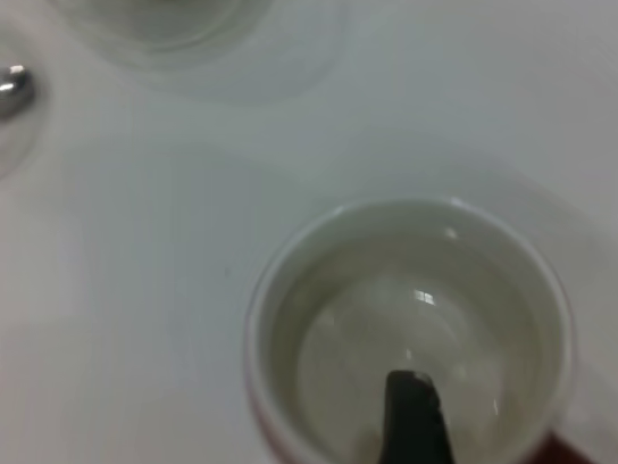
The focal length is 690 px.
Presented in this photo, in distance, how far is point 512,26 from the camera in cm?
28.8

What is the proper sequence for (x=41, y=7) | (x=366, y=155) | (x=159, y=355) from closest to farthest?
(x=159, y=355) < (x=366, y=155) < (x=41, y=7)

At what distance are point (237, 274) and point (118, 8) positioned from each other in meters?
0.135

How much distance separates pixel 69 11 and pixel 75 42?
0.016 m

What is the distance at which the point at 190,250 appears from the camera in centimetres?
26.0

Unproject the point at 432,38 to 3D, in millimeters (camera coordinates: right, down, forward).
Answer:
(51, -80, 289)

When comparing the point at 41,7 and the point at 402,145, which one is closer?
the point at 402,145

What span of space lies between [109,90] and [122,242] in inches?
2.72

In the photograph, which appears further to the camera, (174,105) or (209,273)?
(174,105)

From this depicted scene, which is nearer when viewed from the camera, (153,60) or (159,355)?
(159,355)

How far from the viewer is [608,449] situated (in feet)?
0.739

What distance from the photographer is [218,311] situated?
9.86 inches

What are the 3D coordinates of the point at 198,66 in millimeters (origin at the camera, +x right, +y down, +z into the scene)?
(-47, -70, 290)

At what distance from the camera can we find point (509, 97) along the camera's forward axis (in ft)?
0.906

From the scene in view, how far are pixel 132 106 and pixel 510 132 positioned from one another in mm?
152

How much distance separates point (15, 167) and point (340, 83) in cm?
13.5

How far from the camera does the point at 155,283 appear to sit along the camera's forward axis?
256 mm

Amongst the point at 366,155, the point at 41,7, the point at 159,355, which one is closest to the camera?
the point at 159,355

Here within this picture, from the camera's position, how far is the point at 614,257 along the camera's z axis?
0.248 meters

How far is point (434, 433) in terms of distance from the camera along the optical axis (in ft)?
0.335

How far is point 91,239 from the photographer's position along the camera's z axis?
264 mm

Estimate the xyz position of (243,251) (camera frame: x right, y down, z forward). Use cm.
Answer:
(-2.5, 0.7, 25.9)

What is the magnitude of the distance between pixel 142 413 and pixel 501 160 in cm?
16.1
